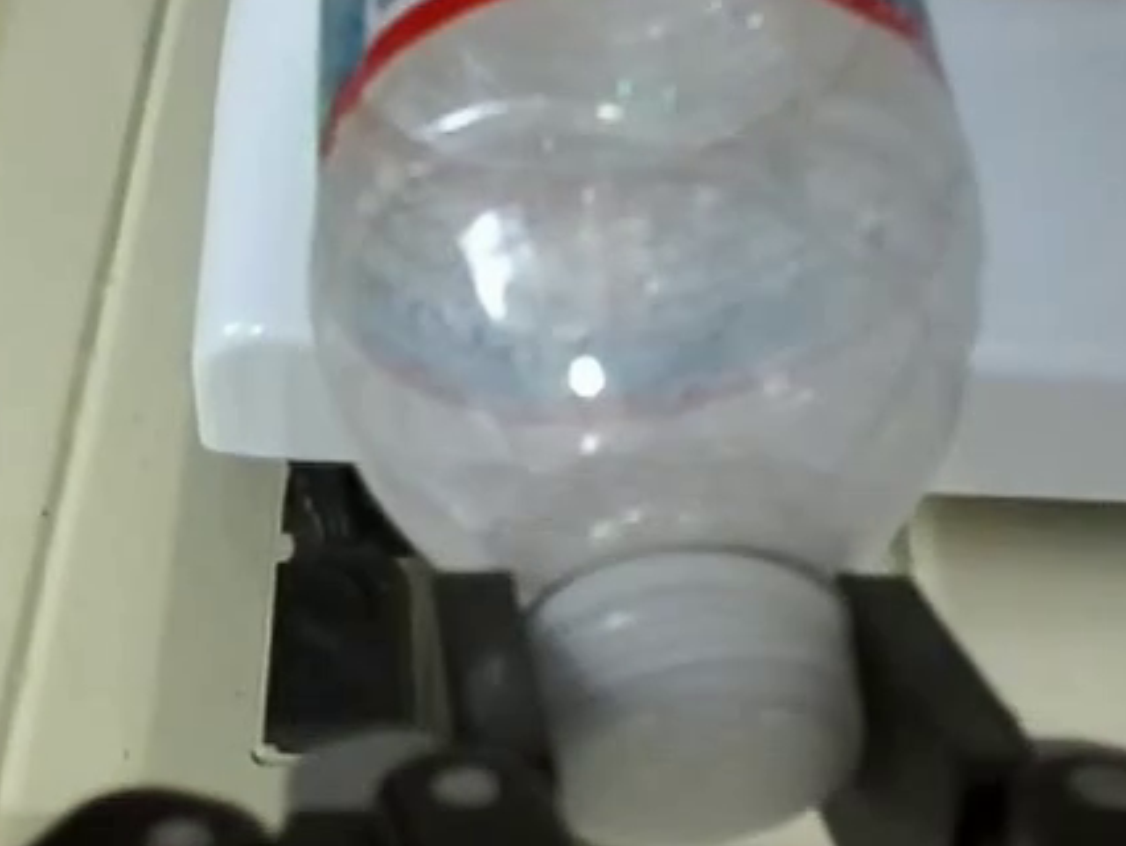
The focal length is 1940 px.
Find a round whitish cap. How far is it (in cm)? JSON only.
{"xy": [691, 643], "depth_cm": 15.5}
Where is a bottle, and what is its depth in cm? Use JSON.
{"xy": [646, 233], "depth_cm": 16.7}
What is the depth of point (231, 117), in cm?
34.4
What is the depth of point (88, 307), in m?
0.424
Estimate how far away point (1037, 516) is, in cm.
37.1
